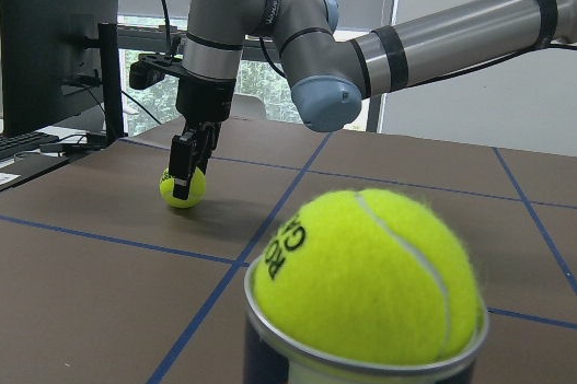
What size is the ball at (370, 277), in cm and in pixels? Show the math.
Actual size: about 6.5 cm
Endpoints: (253, 277), (474, 277)
Size in pixels = 474 - 253 = 221 px
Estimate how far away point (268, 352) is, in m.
0.14
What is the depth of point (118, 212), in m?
0.72
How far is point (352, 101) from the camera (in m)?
0.59
